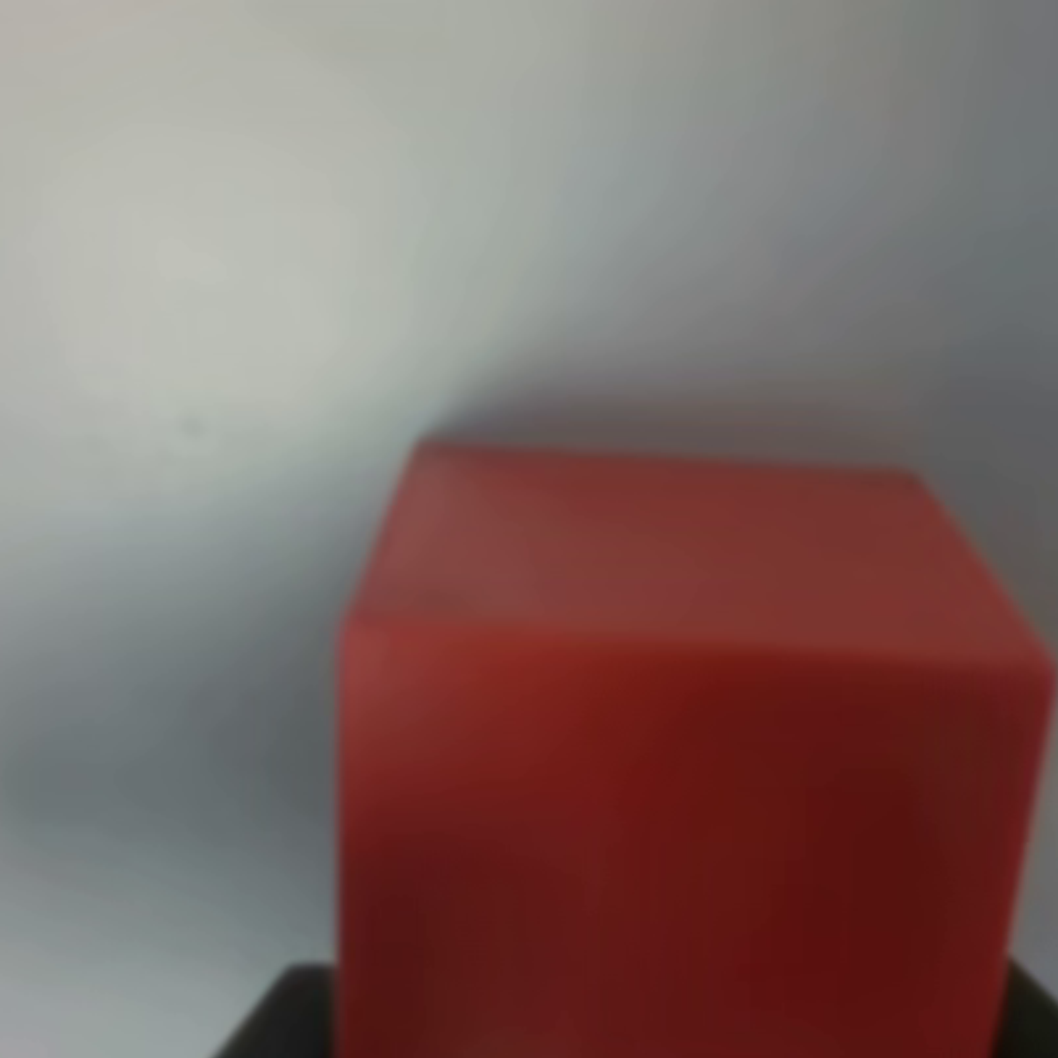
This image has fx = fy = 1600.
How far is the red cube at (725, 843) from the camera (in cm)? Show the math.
Real span ≈ 4.0 cm
Endpoints: (341, 822), (1021, 860)
Apparent span = sqrt((1021 - 341)^2 + (860 - 822)^2) = 681 px
Distance = focal length * real span / apparent span = 1600 * 4.0 / 681 = 9.4 cm
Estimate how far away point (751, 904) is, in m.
0.095
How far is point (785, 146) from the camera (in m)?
0.115
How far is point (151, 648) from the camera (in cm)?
12.8
